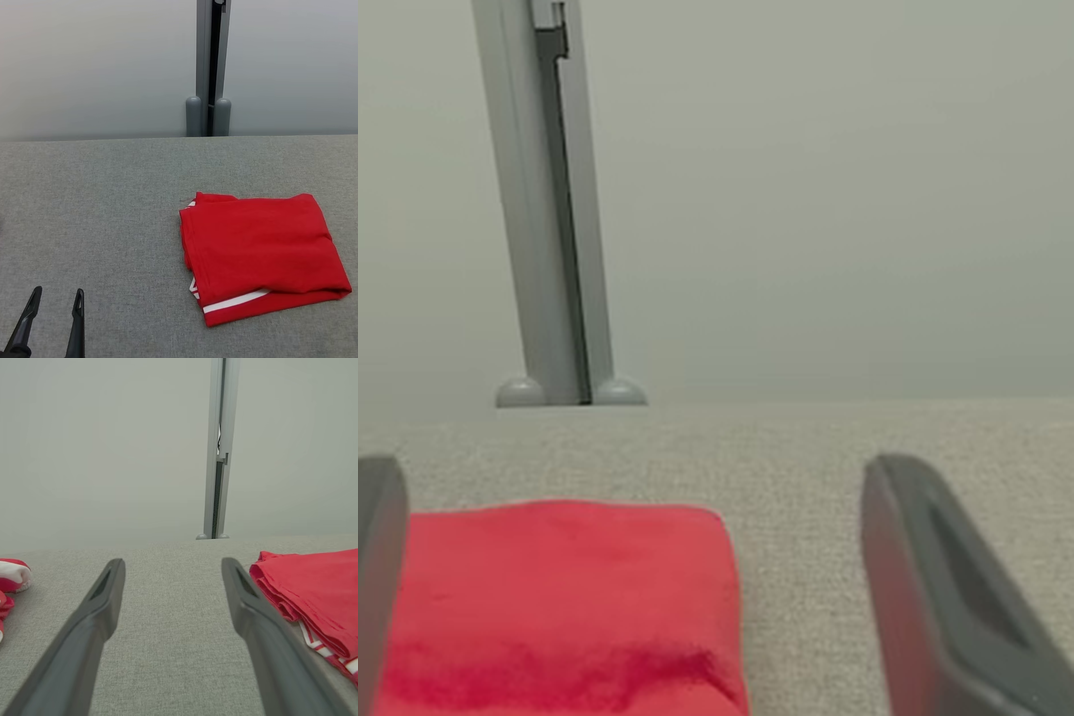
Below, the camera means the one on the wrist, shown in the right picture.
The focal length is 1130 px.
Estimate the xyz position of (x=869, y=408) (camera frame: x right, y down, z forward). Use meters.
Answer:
(0.063, 0.022, 0.476)

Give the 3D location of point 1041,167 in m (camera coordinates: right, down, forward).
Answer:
(0.204, -0.120, 0.739)

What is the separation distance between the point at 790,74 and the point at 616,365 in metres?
0.239

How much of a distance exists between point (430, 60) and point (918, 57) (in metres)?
0.316

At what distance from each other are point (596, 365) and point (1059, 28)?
37.7 centimetres

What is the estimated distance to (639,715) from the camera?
0.245 metres

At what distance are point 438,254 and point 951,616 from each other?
0.746m

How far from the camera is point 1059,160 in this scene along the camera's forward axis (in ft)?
2.416

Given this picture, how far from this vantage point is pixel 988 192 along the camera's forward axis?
2.452 ft

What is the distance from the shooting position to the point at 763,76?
2.376 feet

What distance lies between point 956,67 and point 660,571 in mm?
516

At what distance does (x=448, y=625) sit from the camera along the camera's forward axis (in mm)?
259

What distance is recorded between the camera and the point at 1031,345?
0.789 m

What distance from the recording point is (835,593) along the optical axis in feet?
1.084

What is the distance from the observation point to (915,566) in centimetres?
9.1

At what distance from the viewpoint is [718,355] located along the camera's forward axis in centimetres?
80.5

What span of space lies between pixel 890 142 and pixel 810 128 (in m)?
0.052

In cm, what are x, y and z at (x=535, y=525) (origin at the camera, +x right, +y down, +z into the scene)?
(-5.0, 4.6, 30.2)
